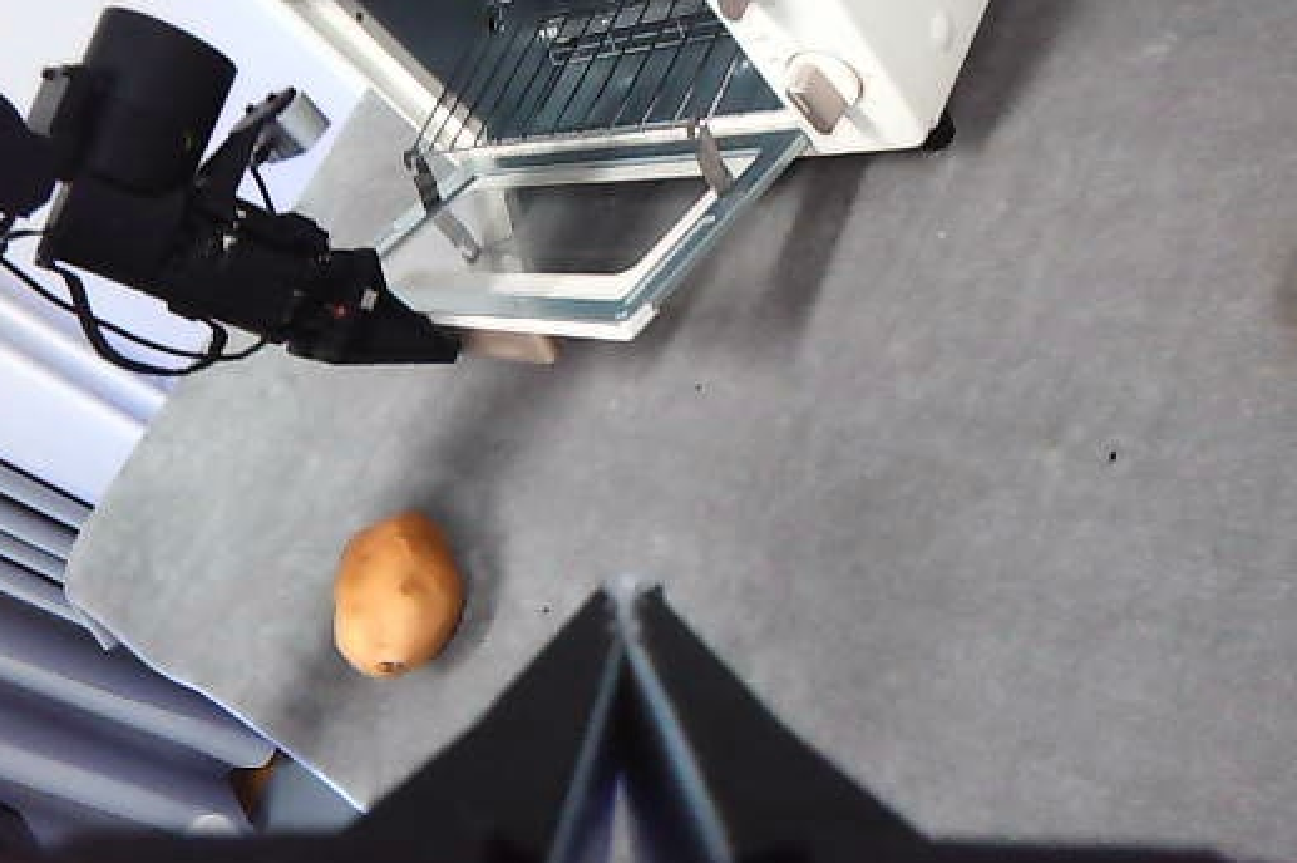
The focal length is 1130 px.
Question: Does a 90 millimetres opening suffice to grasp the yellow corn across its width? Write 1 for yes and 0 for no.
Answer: not in this picture

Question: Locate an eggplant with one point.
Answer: no eggplant visible

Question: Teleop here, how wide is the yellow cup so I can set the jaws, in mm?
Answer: no yellow cup visible

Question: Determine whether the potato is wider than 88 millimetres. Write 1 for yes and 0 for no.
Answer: 0

